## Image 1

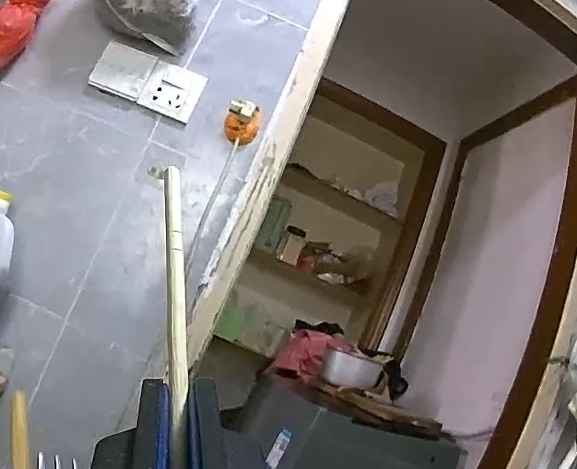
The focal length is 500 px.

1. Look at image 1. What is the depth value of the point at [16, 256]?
0.65 meters
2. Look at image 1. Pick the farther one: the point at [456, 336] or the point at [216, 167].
The point at [456, 336]
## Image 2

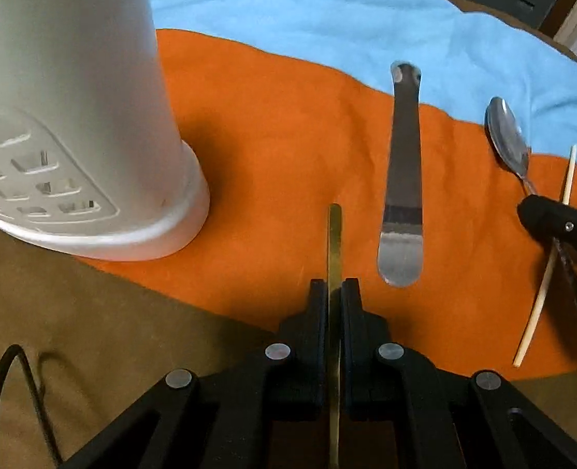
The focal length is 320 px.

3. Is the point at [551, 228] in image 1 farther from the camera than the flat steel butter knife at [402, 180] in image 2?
Yes
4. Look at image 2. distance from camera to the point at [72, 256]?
0.13 meters
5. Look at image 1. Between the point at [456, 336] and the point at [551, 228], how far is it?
0.51 meters
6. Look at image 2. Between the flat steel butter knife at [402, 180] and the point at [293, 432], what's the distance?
0.13 meters
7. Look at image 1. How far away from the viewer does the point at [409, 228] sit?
2.19 meters
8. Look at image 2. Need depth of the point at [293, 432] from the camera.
0.11 meters
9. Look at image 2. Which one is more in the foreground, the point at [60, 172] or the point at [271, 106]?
The point at [60, 172]
